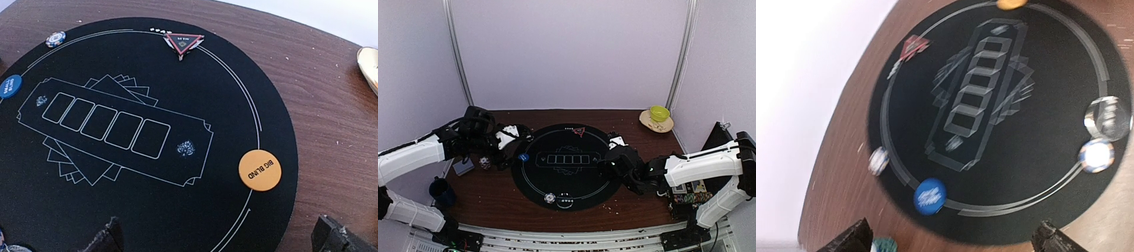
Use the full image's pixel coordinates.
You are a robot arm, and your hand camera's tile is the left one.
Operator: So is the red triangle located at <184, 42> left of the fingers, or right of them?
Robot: Left
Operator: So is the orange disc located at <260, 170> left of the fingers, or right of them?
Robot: Right
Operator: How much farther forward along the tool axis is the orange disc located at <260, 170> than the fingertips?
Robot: 13.3cm
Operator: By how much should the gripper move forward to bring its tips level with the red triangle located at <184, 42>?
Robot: 29.8cm
